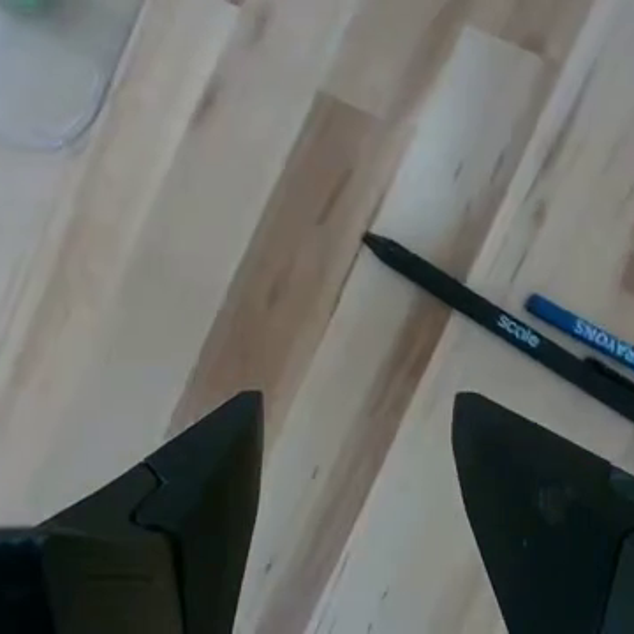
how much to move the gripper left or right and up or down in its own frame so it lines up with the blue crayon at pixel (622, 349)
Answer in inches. You'd move 4.4in right and 1.2in down.
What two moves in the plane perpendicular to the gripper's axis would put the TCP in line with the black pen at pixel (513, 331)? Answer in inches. The gripper should go 2.7in right and 1.0in down.
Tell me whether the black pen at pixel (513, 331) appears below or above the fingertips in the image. In the image, the black pen at pixel (513, 331) is above the fingertips.
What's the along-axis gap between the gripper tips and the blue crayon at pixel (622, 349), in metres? I'd say 0.111m.
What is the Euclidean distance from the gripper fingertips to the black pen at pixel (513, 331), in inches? Something like 5.3in.
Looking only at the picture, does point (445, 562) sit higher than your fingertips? No.
